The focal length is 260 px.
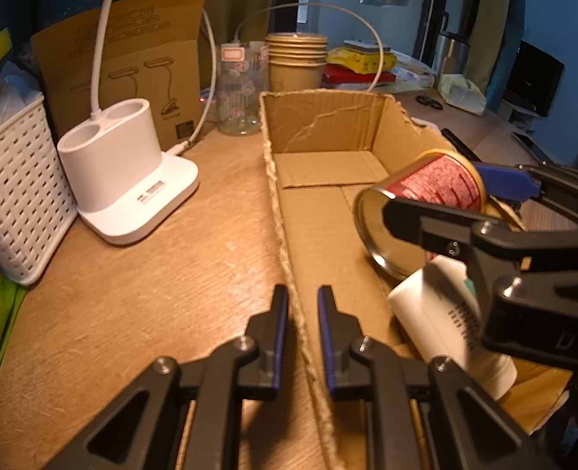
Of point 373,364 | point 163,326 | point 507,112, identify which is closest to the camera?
point 373,364

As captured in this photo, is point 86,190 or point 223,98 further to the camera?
point 223,98

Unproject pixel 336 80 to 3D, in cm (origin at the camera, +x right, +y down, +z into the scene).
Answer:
(7.7, -25.5, 37.3)

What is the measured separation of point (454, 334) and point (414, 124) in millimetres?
167

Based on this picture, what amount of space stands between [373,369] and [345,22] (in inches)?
105.86

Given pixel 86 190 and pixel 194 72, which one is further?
pixel 194 72

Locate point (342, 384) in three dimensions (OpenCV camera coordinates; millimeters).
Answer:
(15, 44, 67)

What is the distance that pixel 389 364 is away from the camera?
0.224 ft

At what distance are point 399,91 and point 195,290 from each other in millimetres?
507

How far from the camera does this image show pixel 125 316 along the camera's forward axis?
0.13 metres

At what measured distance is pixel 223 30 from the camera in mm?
296

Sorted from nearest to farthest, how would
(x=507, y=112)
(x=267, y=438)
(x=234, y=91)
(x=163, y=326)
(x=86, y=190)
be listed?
(x=267, y=438), (x=163, y=326), (x=86, y=190), (x=234, y=91), (x=507, y=112)

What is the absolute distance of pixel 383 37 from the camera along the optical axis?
167.7 centimetres

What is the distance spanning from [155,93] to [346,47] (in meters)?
0.35

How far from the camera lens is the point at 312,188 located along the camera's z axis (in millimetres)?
210

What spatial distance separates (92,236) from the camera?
6.65 inches

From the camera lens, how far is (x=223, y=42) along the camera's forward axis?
31.0cm

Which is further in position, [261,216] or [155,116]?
[155,116]

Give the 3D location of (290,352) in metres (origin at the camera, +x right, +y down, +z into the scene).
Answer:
(0.000, 0.063, 0.129)

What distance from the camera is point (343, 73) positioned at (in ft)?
1.25

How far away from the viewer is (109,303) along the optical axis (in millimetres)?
135

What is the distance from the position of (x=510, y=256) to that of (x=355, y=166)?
0.19m

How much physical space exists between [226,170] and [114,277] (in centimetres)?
13.5
